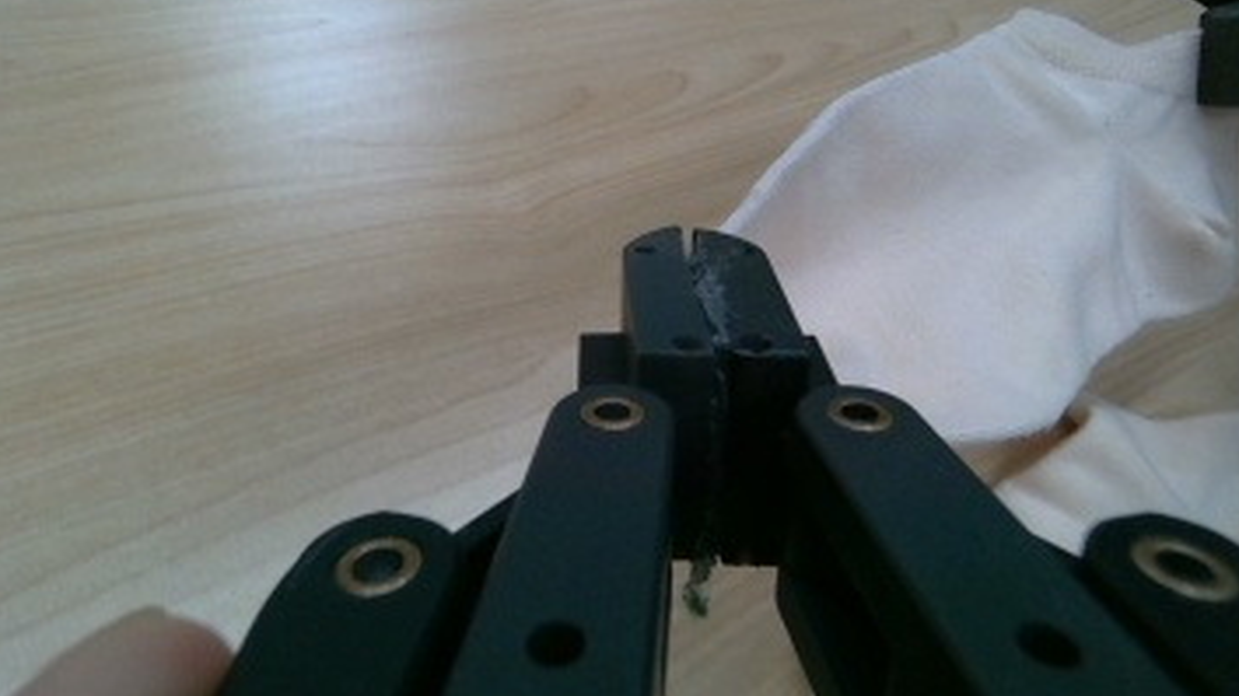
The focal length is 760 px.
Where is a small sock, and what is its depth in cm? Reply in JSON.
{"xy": [992, 215], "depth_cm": 16.9}
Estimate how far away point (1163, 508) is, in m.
0.20
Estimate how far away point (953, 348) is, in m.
0.16
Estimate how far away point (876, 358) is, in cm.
15.9
